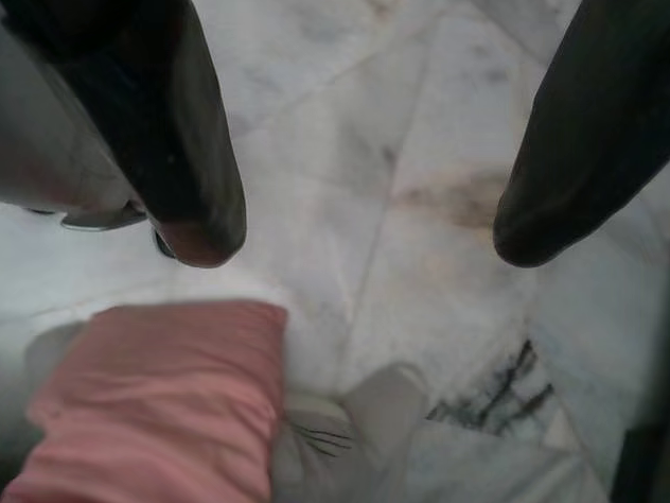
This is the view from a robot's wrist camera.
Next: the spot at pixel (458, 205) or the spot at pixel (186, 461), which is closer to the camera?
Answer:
The spot at pixel (186, 461).
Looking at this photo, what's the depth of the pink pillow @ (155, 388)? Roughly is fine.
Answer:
Roughly 17 in.
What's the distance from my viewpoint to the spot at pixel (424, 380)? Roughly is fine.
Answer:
Roughly 25 in.
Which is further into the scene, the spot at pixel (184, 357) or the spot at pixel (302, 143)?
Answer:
The spot at pixel (302, 143).
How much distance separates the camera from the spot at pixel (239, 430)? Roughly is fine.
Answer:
Roughly 16 in.
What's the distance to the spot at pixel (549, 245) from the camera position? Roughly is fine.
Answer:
Roughly 3 in.
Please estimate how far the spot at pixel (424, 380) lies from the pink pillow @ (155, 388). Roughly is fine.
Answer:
Roughly 15 in.
